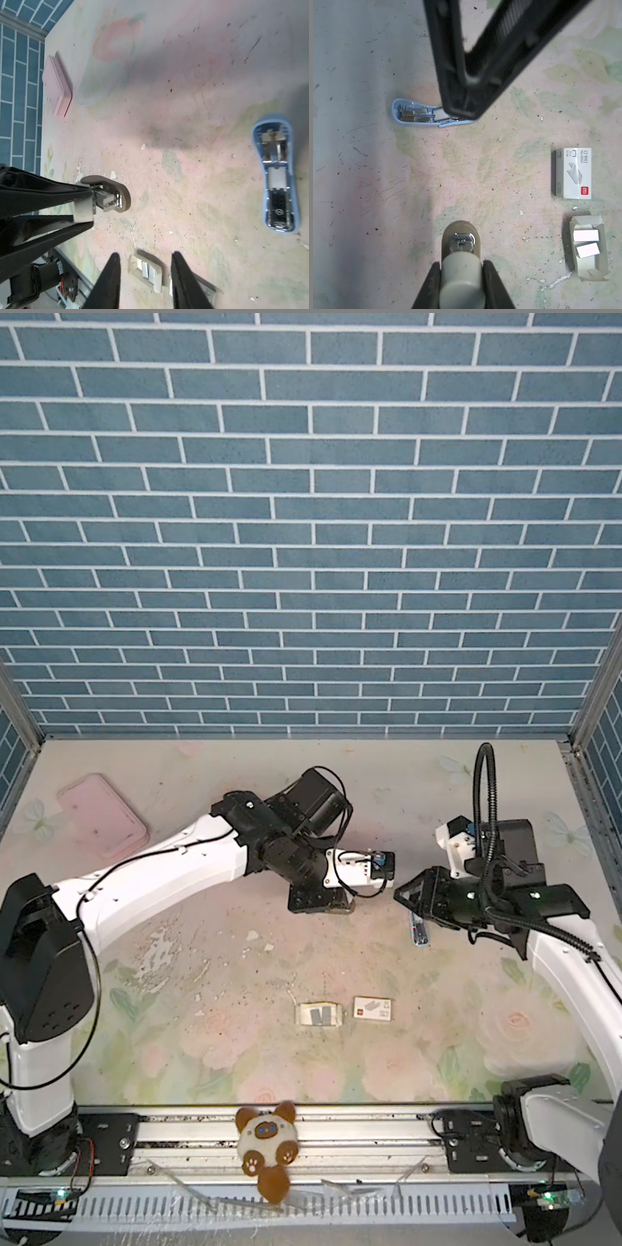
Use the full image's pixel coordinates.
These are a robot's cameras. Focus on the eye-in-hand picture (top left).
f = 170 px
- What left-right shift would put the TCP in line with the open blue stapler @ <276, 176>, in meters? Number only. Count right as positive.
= 0.129
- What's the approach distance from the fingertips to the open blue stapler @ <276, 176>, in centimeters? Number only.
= 7.9
